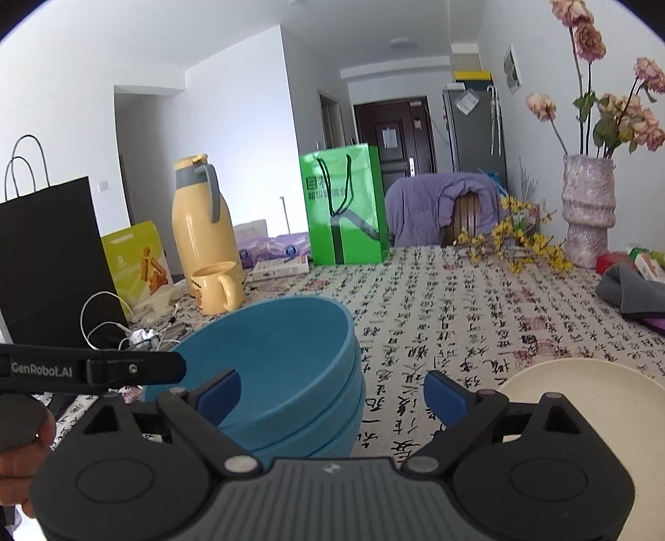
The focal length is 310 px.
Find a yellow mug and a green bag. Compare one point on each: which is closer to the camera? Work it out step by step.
Yellow mug: at (218, 294), depth ≈ 52.8 cm
Green bag: at (343, 184), depth ≈ 65.3 cm
Compare the depths: 52.8 < 65.3
Closer: yellow mug
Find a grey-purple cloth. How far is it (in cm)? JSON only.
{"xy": [419, 203], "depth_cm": 122.9}
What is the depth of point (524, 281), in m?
0.481
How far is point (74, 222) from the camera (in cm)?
40.0
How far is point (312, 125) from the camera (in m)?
3.014
